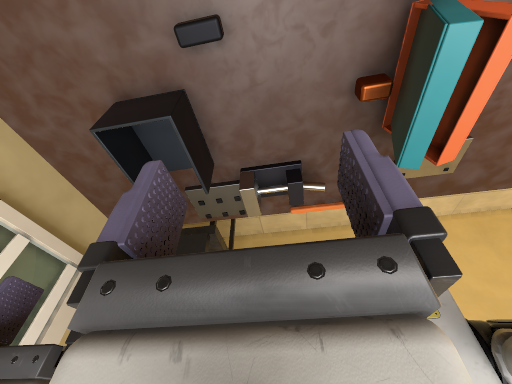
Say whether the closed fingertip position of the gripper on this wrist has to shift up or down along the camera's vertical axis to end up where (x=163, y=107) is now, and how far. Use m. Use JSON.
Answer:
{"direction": "up", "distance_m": 0.128}

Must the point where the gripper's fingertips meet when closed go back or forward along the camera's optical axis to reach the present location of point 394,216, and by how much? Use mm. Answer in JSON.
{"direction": "back", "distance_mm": 56}

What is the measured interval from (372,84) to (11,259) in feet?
4.033

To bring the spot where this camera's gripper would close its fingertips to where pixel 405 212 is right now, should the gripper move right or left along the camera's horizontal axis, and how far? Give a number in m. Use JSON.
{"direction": "right", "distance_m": 0.049}

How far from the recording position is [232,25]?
350mm

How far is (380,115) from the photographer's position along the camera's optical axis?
45.6 centimetres

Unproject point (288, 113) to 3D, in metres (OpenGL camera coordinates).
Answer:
(0.064, 0.156, -0.453)

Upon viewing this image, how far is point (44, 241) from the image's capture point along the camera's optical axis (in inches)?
36.54

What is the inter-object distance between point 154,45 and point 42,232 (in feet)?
3.213

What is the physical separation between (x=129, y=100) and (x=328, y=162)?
0.436 m

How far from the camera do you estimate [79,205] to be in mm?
1171

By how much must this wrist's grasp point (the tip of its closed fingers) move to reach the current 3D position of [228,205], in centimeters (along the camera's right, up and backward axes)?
(-7.5, -4.8, -50.2)

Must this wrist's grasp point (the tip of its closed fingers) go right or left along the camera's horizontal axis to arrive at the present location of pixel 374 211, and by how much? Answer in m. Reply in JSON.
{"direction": "right", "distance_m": 0.045}

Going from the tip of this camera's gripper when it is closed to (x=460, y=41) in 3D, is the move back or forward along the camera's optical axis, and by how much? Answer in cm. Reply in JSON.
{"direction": "forward", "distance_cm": 11.4}

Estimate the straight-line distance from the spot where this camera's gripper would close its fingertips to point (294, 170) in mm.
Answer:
414

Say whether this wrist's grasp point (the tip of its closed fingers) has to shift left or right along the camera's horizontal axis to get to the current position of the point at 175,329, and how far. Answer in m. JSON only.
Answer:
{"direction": "left", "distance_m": 0.020}

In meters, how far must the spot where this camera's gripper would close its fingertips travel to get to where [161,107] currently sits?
0.318

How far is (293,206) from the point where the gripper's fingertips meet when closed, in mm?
543

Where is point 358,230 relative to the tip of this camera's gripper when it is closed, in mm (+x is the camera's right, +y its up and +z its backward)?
(49, -29, 24)

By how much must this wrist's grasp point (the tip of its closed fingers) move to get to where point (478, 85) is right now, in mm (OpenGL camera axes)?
(270, 118, -146)
